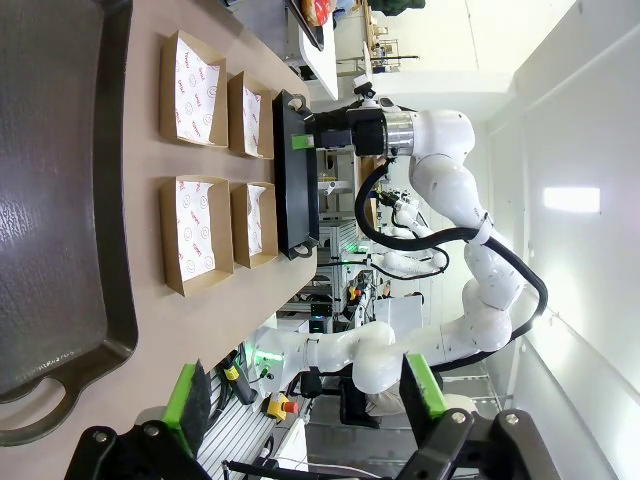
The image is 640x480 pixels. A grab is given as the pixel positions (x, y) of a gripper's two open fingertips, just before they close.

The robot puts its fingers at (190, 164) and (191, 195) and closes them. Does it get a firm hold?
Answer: Yes

